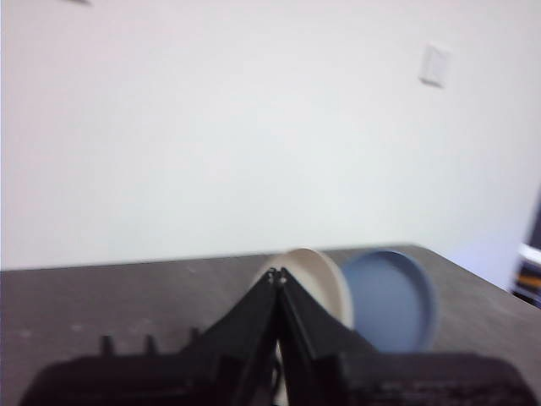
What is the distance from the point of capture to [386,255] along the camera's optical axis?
24.25 inches

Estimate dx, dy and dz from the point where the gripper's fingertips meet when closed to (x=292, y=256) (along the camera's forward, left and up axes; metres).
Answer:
(0.430, -0.022, -0.047)

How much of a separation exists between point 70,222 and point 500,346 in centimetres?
83.4

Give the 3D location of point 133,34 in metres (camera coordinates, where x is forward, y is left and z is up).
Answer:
(0.670, 0.248, 0.294)

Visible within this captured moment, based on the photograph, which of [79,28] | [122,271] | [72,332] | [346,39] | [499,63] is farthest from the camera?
[499,63]

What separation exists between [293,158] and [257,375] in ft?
2.700

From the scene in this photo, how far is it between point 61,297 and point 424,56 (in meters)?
0.952

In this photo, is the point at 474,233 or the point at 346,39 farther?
the point at 474,233

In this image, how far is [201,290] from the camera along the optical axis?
2.398 ft

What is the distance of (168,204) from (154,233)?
70mm

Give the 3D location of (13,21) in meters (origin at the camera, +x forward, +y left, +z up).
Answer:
(0.589, 0.406, 0.281)

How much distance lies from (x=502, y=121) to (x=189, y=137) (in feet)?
3.170

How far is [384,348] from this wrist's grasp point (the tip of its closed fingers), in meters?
0.481

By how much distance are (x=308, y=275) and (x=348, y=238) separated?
57.1 centimetres

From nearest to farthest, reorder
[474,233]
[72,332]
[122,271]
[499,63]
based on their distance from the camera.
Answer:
[72,332], [122,271], [499,63], [474,233]

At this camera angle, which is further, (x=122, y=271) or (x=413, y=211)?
(x=413, y=211)

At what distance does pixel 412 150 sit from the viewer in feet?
3.475

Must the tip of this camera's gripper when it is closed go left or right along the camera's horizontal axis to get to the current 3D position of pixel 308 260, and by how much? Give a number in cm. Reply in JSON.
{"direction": "right", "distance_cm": 4.3}

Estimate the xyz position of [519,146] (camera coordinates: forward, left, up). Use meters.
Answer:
(1.270, -0.799, 0.187)

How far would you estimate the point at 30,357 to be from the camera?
50.4 cm

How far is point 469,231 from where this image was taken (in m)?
1.316

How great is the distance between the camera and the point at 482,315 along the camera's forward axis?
0.817 metres

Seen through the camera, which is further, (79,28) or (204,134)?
(204,134)

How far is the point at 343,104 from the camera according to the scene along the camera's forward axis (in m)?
0.906

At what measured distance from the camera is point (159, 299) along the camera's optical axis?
2.240 feet

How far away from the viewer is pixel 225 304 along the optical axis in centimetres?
70.1

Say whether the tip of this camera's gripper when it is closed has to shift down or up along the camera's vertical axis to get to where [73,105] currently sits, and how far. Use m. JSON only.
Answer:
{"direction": "up", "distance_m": 0.198}
